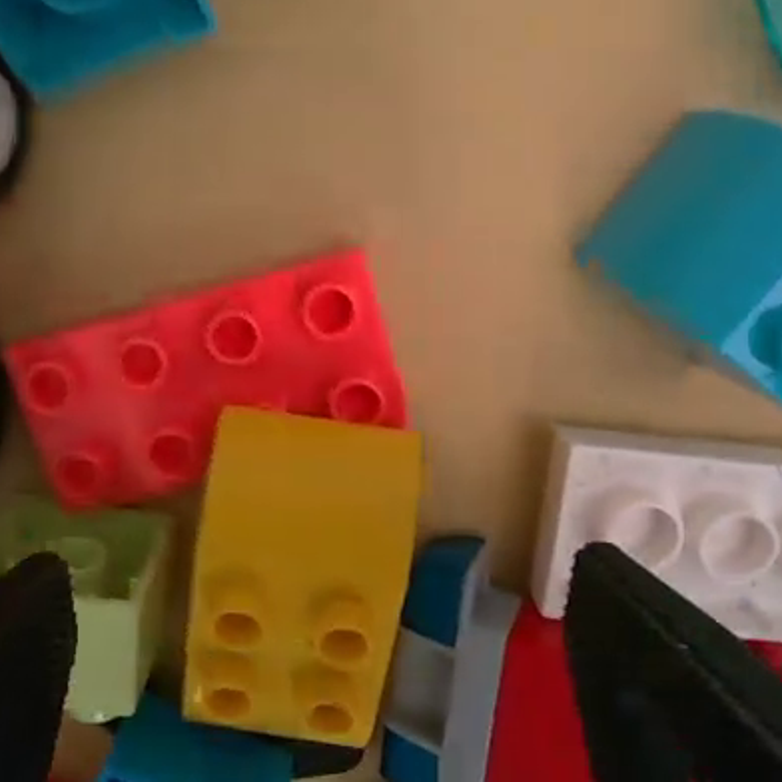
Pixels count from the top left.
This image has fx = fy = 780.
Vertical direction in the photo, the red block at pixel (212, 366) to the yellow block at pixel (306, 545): down.
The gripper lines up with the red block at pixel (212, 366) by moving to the left.
